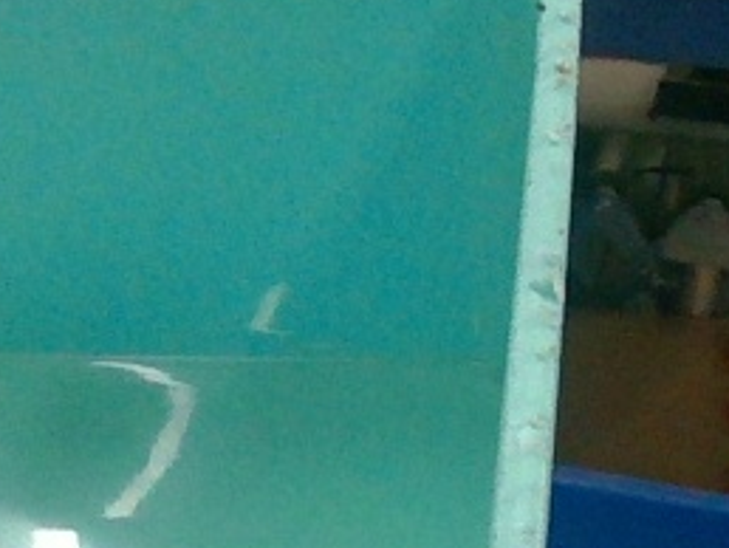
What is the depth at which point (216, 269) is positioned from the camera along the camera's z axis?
188 mm

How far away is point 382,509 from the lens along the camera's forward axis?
7.01 inches

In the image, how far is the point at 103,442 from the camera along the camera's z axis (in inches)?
7.74

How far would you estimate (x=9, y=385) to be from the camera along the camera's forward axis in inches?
8.21

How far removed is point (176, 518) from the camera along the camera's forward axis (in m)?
0.185

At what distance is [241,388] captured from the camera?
7.79 inches

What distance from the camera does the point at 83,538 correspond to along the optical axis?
0.186 m

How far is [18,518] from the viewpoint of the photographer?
0.627 ft
